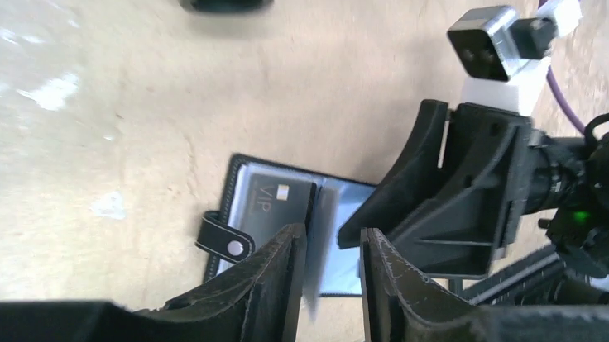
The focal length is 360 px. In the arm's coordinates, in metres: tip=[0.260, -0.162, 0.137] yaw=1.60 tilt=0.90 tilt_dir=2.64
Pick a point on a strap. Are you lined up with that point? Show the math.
Strap: pixel (225, 241)
Going straight down, the gripper lands at: (243, 193)
Offset right in the picture ≈ -0.017 m
Offset up in the picture ≈ -0.029 m
Picture right, in the arm's axes = (cos(yaw), sin(yaw)) = (cos(1.60), sin(1.60)) = (-0.029, 1.000)
Picture up, in the arm's axes = (-sin(yaw), cos(yaw)) = (-1.000, -0.029)
Move = offset right * picture right + offset up * picture up = -0.017 * (-0.029, 1.000) + (-0.029) * (-1.000, -0.029) = (0.029, -0.016) m
Target = tip + move = (0.260, -0.162) + (0.029, -0.016) = (0.289, -0.178) m
Length of the move = sqrt(0.029^2 + (-0.016)^2) = 0.033 m
Lined up (within 0.02 m)? 0.033 >= 0.02, so no
